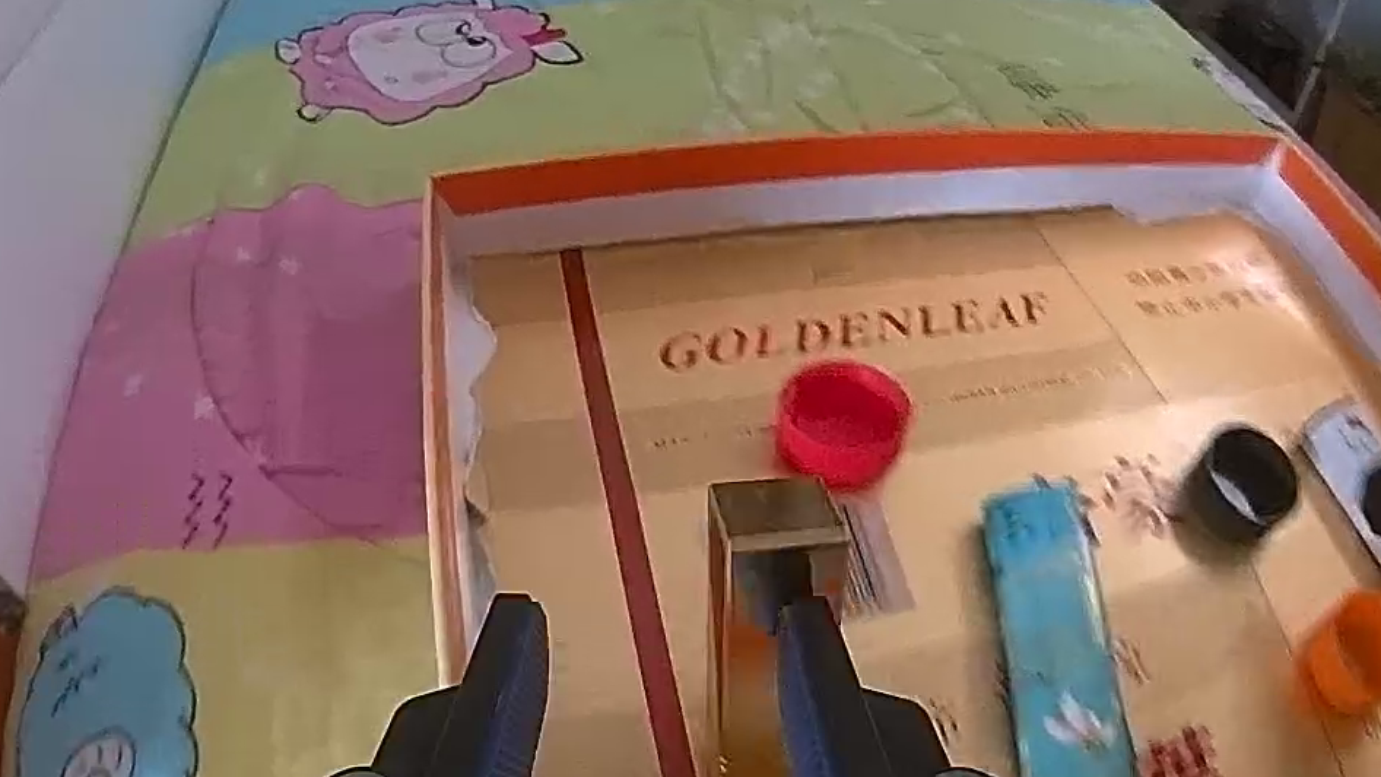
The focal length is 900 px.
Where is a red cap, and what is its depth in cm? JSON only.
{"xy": [840, 415], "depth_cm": 20.7}
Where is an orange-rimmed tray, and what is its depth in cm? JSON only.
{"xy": [832, 152], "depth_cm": 24.7}
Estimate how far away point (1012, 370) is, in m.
0.229
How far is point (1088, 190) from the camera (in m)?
0.273
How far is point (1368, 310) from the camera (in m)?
0.242
